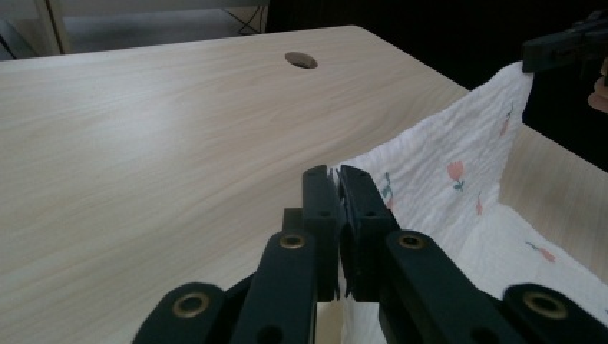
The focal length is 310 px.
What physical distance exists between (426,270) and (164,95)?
314 mm

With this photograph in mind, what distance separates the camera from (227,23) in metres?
2.017

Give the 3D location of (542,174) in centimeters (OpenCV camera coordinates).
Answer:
(31.2, 0.4, 40.0)

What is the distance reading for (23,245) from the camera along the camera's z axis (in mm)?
180

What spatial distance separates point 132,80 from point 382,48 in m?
0.437

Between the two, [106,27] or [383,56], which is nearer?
[383,56]

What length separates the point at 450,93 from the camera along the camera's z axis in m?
0.508

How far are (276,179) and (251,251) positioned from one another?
0.241 feet

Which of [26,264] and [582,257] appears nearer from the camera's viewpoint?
[26,264]

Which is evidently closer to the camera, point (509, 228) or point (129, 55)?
point (509, 228)

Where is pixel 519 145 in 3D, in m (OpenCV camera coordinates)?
(0.310, -0.037, 0.439)

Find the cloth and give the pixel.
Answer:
(459,165)

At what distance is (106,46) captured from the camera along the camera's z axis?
1.448 m

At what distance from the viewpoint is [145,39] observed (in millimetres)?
1592

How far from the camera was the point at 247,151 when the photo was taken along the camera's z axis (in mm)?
285

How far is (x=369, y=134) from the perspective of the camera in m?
0.358

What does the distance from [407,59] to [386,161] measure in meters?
0.469

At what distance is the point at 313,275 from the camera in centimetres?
6.1
